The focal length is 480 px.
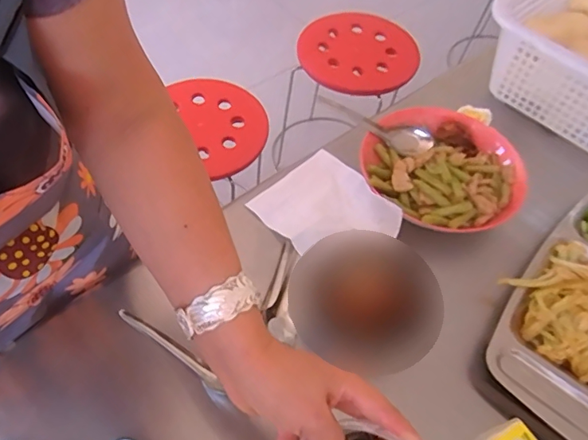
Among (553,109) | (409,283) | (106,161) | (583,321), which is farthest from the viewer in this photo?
(553,109)

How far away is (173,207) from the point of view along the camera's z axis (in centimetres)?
32.0

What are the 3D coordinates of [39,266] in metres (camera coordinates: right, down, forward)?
(-0.227, 0.042, 0.392)

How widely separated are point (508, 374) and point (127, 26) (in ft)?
1.563

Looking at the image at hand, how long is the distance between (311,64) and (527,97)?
62.8 cm

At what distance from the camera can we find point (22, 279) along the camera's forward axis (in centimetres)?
38.3

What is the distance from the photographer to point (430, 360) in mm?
584

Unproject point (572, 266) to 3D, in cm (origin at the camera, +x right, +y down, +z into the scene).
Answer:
(30.7, 5.3, 59.6)

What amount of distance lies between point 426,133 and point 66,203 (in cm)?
46.4

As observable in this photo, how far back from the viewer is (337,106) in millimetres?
1651

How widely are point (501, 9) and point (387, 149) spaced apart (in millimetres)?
224

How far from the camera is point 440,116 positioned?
0.683 m

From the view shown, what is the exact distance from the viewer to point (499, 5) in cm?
65.9

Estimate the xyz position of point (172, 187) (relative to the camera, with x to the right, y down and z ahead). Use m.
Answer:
(-0.085, -0.023, 0.319)

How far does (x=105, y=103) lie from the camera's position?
28.2 centimetres

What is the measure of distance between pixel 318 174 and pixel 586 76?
324mm

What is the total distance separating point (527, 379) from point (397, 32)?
1.012 meters

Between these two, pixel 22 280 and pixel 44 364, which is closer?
pixel 22 280

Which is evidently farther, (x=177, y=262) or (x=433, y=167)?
(x=433, y=167)

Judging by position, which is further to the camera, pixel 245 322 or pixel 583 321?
pixel 583 321

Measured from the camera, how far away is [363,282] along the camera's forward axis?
1.671 ft

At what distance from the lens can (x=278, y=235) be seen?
596mm

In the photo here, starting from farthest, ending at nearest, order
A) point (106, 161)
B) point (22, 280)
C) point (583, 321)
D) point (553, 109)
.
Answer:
point (553, 109) → point (583, 321) → point (22, 280) → point (106, 161)
